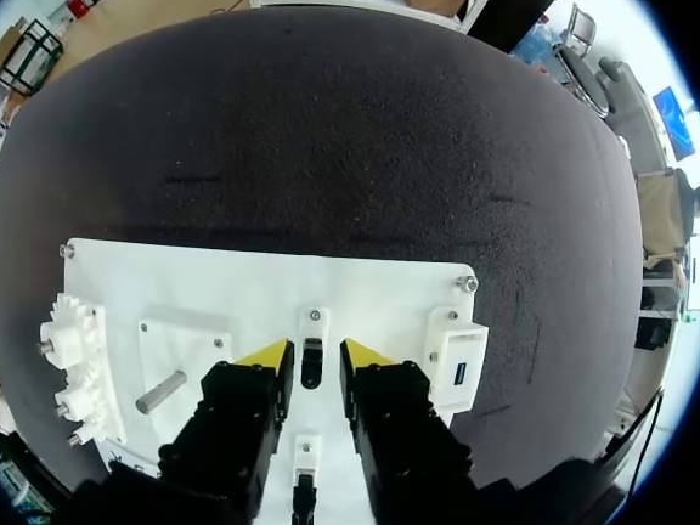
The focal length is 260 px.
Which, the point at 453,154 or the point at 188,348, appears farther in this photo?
the point at 453,154

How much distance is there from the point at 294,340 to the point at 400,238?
8.0 cm

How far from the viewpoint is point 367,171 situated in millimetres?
141

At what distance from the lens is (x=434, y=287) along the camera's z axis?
137mm

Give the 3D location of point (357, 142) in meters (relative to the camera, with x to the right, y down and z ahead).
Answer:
(0.006, -0.071, 0.141)

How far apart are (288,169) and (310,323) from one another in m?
0.085

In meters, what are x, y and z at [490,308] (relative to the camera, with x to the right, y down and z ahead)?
(0.094, 0.031, 0.151)

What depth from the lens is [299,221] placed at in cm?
13.6

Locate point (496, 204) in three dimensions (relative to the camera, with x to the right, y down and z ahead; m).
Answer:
(0.101, -0.038, 0.153)

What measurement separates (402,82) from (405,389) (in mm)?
182

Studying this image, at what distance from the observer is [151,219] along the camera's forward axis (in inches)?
4.86

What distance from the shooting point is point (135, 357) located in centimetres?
11.2

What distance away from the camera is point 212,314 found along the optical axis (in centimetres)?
12.1

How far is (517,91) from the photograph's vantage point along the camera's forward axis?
0.529 ft

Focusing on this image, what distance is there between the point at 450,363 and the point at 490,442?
0.131 metres

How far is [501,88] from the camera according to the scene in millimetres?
158

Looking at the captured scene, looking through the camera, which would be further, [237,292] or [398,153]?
[398,153]

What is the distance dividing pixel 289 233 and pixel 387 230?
2.11 inches

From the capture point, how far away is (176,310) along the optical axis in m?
0.118

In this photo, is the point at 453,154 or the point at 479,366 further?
the point at 453,154

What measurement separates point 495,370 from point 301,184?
0.590 feet
